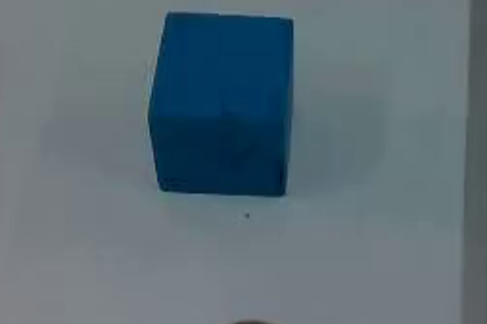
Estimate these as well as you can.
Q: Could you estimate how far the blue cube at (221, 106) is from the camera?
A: roughly 41.2 cm
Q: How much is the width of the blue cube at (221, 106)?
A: roughly 5.0 cm
